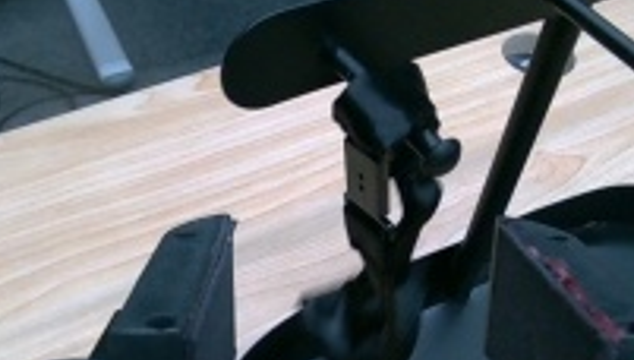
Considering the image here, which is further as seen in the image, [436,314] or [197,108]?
[197,108]

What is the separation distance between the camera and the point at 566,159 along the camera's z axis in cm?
40.6

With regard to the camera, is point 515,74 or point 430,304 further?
point 515,74

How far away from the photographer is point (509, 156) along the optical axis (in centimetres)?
25.6

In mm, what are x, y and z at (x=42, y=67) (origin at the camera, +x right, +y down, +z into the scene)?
(-571, -232, 1427)

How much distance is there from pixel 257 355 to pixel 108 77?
1.193 meters

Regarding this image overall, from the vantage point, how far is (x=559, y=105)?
0.438 metres

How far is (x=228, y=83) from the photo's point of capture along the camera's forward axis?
0.477ft

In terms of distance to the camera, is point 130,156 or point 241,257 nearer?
point 241,257

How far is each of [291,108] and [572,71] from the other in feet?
0.624

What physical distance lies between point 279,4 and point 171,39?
0.882ft

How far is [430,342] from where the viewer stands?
1.032 feet

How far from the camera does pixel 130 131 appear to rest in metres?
0.405

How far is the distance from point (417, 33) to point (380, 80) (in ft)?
0.120

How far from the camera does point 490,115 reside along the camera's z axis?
1.407 ft

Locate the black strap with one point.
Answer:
[386,330]

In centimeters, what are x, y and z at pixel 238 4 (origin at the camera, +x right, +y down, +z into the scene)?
(-18.2, -39.8, 159.8)

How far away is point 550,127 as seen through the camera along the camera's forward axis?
0.424m
